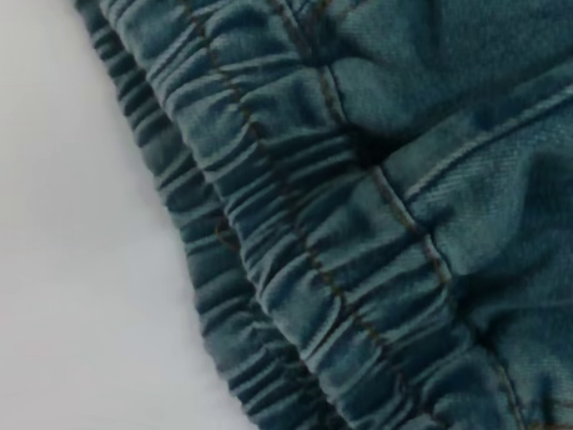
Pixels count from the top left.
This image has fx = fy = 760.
Say how far the gathered waist located at (295,278) is from the surface at (159,411). Approximately 6.0 cm
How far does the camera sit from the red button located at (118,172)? There isn't a red button in this view.
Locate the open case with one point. I can't see the open case here.
